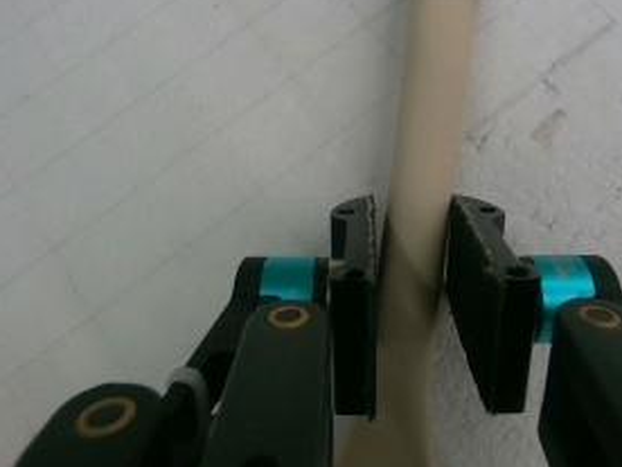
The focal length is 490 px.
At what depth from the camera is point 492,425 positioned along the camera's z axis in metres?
0.10

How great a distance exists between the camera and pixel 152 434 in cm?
5.3

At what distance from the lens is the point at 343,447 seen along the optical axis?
3.42 inches

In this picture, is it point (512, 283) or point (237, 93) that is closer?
point (512, 283)

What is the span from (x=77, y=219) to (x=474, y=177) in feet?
0.30

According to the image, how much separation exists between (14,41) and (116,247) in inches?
2.52

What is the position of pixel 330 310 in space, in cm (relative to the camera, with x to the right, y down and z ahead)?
(0.3, 1.1, 7.2)

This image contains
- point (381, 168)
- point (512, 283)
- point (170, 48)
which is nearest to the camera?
point (512, 283)

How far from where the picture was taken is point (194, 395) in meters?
0.06

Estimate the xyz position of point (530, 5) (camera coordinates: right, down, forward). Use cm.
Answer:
(5.5, -5.7, 11.6)

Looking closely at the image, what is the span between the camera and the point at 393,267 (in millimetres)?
92

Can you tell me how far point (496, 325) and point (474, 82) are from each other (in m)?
0.07

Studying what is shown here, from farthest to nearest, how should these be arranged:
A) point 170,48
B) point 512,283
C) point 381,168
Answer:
point 170,48, point 381,168, point 512,283

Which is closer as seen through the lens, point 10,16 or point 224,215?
point 224,215

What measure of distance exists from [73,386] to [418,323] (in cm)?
7.6

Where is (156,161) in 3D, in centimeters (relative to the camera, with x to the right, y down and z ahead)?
(-3.6, -1.7, 12.0)

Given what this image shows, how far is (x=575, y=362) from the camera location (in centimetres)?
5.8

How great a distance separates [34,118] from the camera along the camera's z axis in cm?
12.8

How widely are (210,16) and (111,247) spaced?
64 mm

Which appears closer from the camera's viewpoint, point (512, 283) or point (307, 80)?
point (512, 283)

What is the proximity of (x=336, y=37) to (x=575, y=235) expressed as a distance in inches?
2.96

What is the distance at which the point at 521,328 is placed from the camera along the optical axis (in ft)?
0.22

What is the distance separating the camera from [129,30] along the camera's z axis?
130mm
